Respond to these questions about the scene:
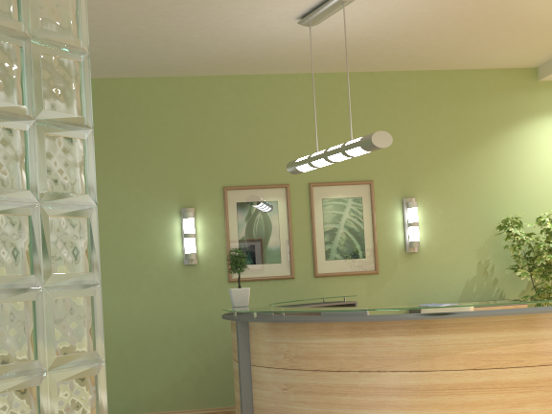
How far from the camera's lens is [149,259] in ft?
28.5

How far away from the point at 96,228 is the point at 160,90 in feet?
22.4

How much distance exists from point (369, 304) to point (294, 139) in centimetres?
192

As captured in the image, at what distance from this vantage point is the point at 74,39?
7.14 feet

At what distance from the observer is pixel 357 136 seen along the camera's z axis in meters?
9.13

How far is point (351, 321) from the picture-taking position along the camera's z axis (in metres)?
5.48

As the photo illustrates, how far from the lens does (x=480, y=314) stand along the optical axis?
17.2 feet

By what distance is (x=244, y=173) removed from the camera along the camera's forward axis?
8917 millimetres

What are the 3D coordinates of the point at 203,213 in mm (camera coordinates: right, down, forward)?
(-751, 66, 8812)

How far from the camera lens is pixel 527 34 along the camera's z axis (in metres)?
8.08

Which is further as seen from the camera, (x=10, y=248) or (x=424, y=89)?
(x=424, y=89)

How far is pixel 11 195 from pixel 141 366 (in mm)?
6887

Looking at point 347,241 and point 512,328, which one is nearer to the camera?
point 512,328

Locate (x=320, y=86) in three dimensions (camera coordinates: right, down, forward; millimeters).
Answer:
(473, -1275, 9118)

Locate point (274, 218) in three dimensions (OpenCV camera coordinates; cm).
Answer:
(-2, 13, 892)

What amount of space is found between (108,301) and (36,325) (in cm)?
675

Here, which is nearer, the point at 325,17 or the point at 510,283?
the point at 325,17

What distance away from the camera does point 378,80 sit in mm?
9221

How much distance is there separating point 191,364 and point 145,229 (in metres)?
1.47

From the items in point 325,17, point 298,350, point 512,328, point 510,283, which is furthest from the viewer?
point 510,283

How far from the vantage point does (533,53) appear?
29.0ft

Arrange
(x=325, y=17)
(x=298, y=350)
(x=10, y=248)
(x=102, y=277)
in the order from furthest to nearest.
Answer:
(x=102, y=277) → (x=325, y=17) → (x=298, y=350) → (x=10, y=248)

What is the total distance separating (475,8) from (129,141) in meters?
3.67
